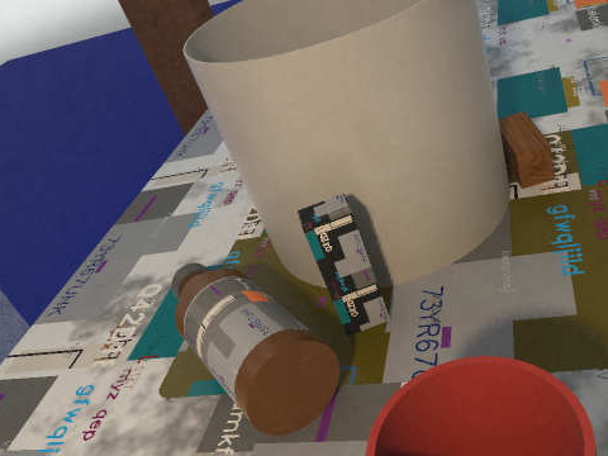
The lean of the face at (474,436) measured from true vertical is 0°.
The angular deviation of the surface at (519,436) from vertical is 0°.
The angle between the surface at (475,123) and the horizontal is 90°.
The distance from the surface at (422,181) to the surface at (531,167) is 12.2 cm.
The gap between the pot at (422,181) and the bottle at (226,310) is 3.8 cm.
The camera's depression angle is 31°.
